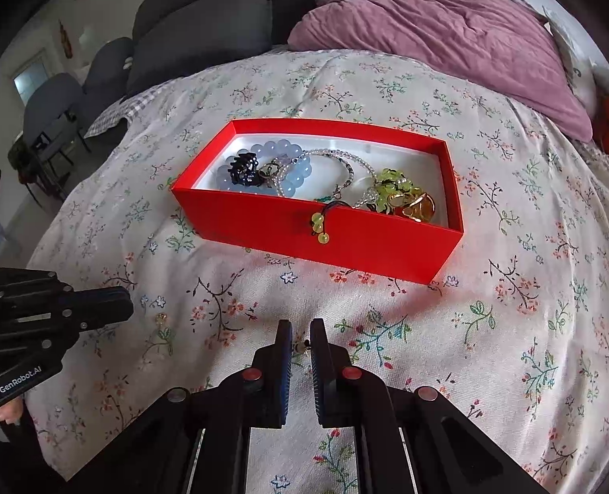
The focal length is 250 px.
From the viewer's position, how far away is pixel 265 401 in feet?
0.22

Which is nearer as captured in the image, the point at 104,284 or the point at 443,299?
the point at 443,299

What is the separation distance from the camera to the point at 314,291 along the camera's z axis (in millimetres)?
149

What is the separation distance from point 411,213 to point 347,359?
3.20 inches

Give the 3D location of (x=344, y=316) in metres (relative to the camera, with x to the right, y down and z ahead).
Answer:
(0.023, 0.041, 0.139)

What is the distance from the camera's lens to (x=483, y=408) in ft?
0.29

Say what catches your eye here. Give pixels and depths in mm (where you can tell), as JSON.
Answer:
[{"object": "pale blue bead bracelet", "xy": [292, 172]}, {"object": "clear bead chain", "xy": [359, 161]}, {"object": "red open box", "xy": [340, 239], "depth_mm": 136}, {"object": "small pearl earring", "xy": [300, 347], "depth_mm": 130}, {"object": "purple pillow", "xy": [440, 36]}]

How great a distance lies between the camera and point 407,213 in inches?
4.78

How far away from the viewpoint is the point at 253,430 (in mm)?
105

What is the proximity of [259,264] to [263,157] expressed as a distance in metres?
0.08

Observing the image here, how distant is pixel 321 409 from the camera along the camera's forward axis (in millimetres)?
65

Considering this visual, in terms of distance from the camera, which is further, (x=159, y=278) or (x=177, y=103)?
(x=177, y=103)

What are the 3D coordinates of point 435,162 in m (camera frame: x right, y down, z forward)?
(0.095, -0.063, 0.153)

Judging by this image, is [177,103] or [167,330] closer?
[167,330]

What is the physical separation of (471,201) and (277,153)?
16.9 cm

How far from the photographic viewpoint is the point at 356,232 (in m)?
0.13

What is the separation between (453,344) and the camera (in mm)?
115

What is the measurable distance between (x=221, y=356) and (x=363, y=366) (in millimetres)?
82
